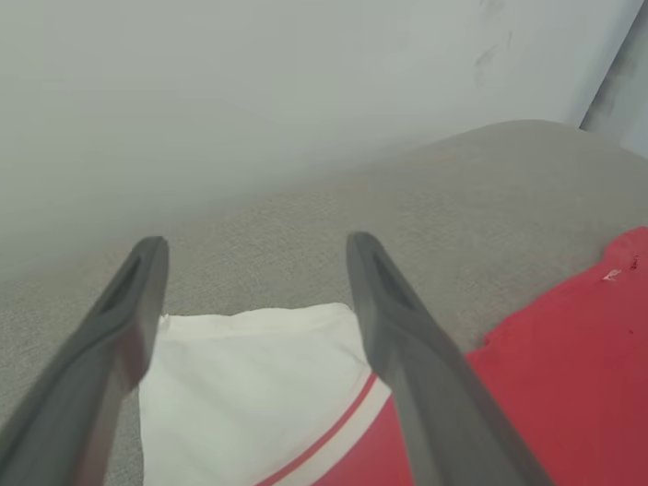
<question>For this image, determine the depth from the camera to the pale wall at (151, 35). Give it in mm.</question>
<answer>Approx. 413 millimeters</answer>
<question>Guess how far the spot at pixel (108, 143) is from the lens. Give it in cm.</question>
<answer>Approx. 44.8 centimeters</answer>
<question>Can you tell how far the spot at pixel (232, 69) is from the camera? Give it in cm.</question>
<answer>Approx. 48.6 centimeters</answer>
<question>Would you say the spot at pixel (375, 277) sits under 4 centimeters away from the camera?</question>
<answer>No</answer>
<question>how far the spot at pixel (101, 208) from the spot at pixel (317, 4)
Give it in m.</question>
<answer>Approx. 0.340 meters</answer>
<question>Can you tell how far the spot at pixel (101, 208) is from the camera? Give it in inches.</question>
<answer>Approx. 19.1 inches</answer>
